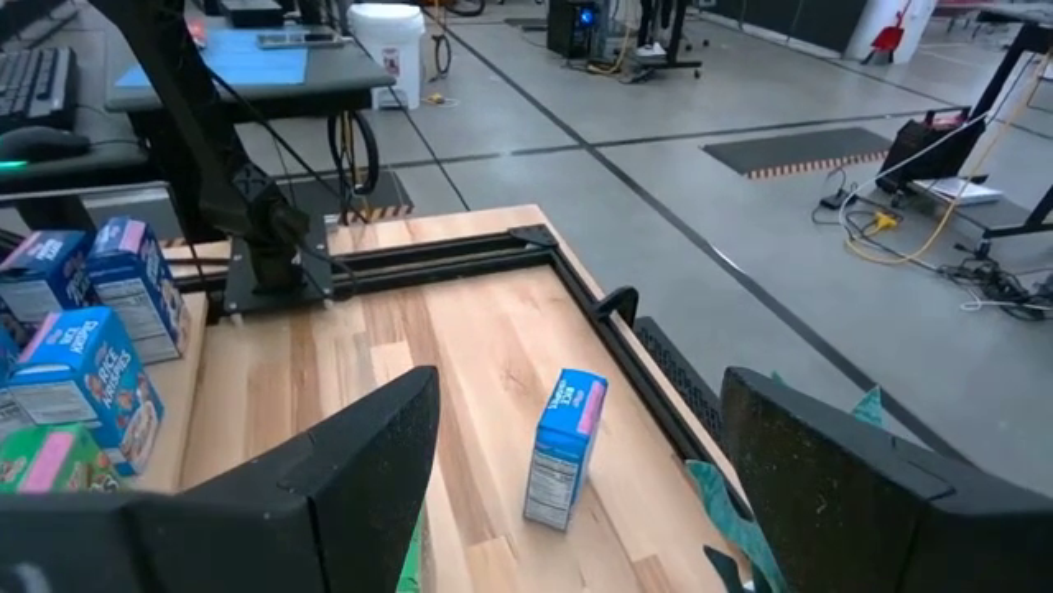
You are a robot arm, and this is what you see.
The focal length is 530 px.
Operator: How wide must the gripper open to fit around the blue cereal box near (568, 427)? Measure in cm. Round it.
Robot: 4 centimetres
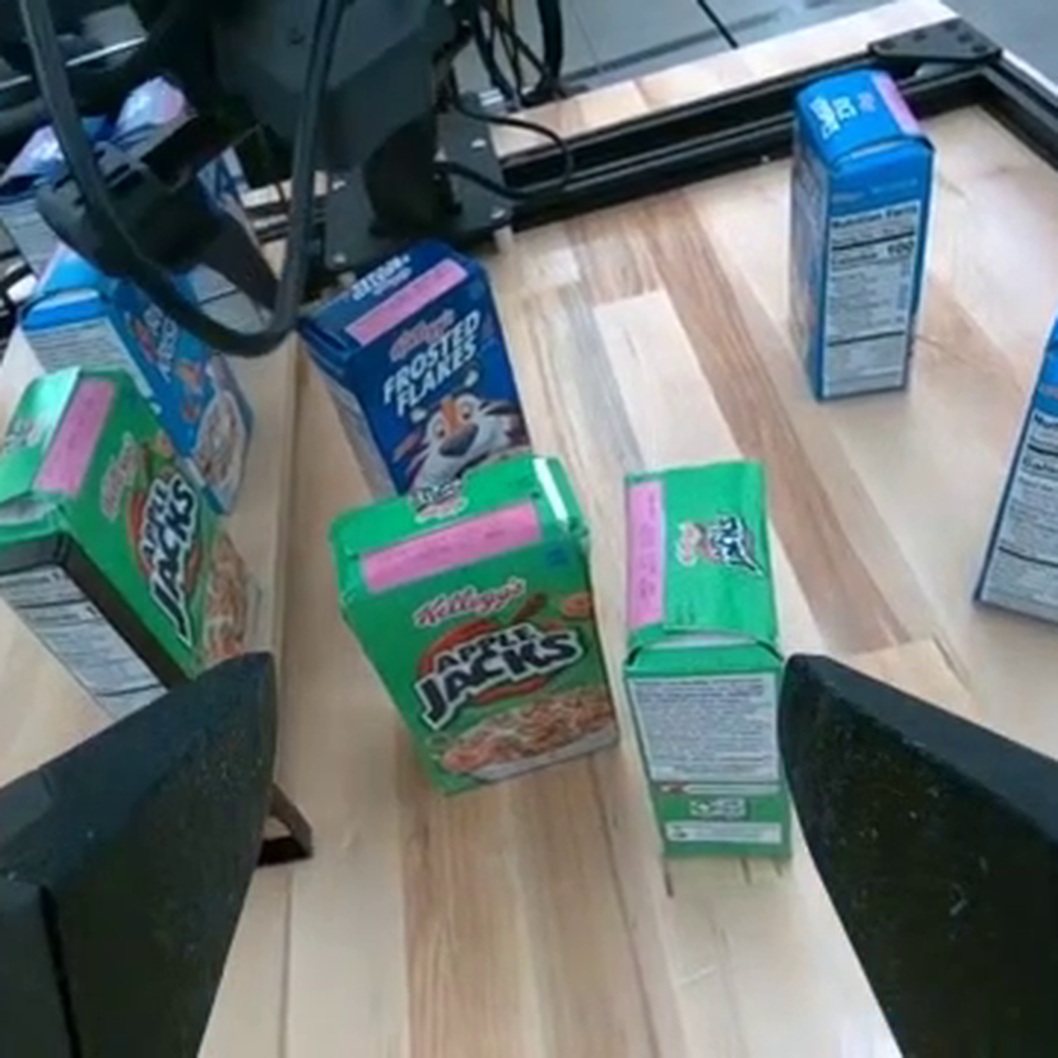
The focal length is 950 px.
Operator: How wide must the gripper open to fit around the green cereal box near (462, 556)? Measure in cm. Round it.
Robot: 7 centimetres
